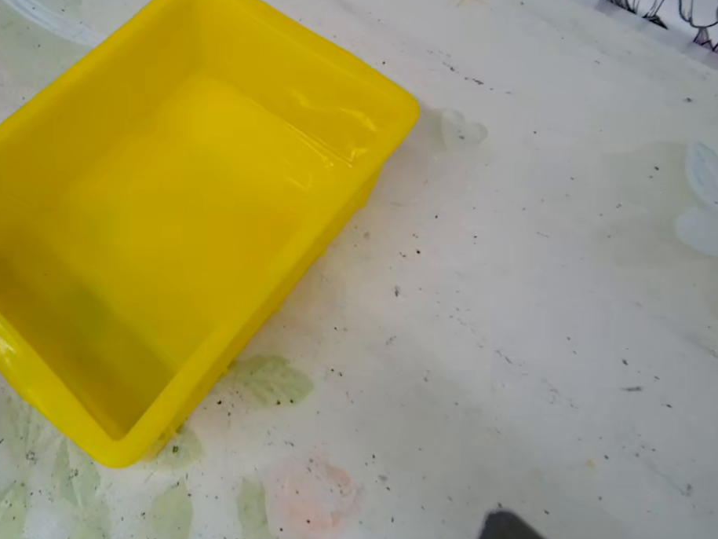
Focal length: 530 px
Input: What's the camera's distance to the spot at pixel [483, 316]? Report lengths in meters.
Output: 0.350 m.
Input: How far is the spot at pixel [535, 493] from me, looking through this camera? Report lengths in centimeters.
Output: 31.5 cm.
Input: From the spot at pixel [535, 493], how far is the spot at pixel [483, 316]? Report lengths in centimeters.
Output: 9.1 cm.
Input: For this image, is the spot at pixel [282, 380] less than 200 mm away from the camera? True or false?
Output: False.
